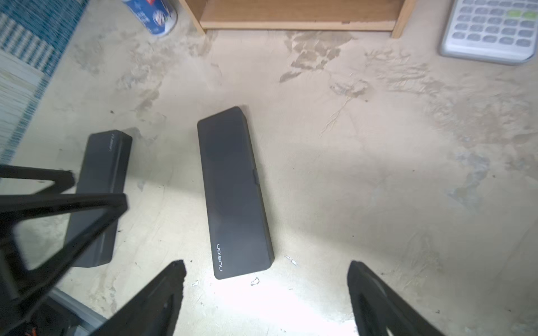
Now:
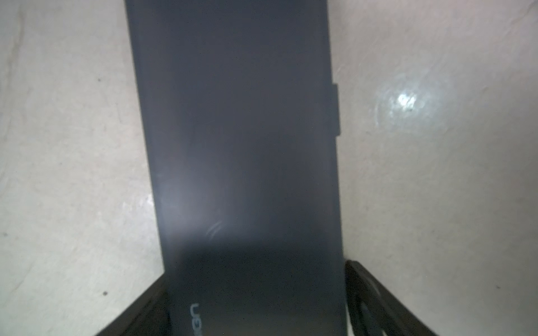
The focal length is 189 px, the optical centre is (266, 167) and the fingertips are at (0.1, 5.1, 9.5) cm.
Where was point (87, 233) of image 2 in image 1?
[186, 235]
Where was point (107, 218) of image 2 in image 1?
[193, 229]
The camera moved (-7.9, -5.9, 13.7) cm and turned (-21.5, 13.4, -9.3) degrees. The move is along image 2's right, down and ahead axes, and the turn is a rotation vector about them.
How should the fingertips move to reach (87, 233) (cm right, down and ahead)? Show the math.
Match in image 1: (186, 235)
Lens distortion: small
With the camera's turn undone = (186, 235) rotated by (21.5, -13.4, 9.3) degrees = (128, 147)
Parallax in y = 147 - 233 = -86 px
Pixels from centre = 147 - 167 = -20 px
Depth = (focal length * move down - pixels from centre * move ahead) / parallax = (189 * (-5.9) - (-20) * 13.7) / (-86) = (-1115.1 - (-274)) / (-86) = -841.1 / (-86) = 9.8 cm
Right of the camera: about -9.3 cm
Down from the camera: about 3.2 cm
Offset = (right, down, depth) - fingertips = (-9.3, 3.2, 9.8) - (0.1, 5.1, 9.5) = (-9.4, -1.9, 0.3) cm
Between the fingers? no
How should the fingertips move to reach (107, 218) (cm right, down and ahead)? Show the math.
Match in image 1: (193, 229)
Lens distortion: small, but non-square pixels can throw off triangulation
Depth: about 9.1 cm
Right of the camera: about -7.7 cm
Down from the camera: about 2.3 cm
Offset = (right, down, depth) - fingertips = (-7.7, 2.3, 9.1) - (0.1, 5.1, 9.5) = (-7.8, -2.8, -0.4) cm
Between the fingers? no
